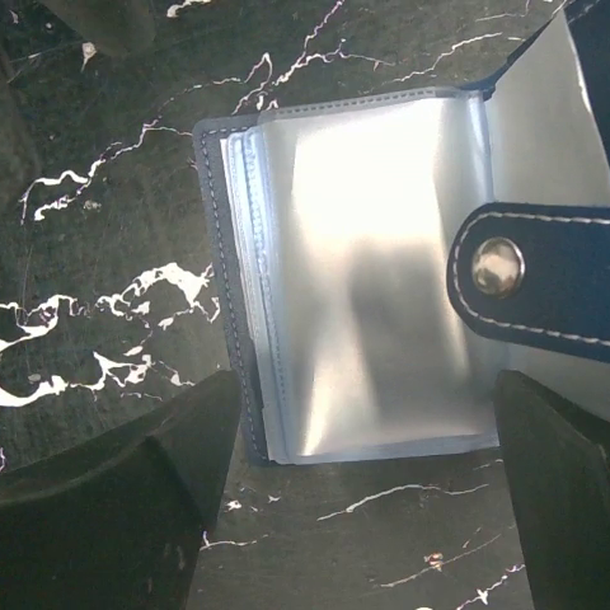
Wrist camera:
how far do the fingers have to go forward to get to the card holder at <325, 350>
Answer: 1.0 centimeters.
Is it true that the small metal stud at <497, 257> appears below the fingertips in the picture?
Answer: No.
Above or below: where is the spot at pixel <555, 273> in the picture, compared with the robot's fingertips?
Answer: Above.
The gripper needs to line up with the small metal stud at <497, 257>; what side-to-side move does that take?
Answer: Right 2.8 centimeters.
